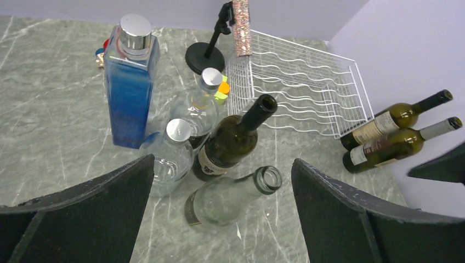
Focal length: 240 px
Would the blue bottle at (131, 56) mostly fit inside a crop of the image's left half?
yes

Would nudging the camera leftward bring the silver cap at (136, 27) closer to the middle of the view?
yes

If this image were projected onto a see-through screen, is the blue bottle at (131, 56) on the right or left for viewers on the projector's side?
left

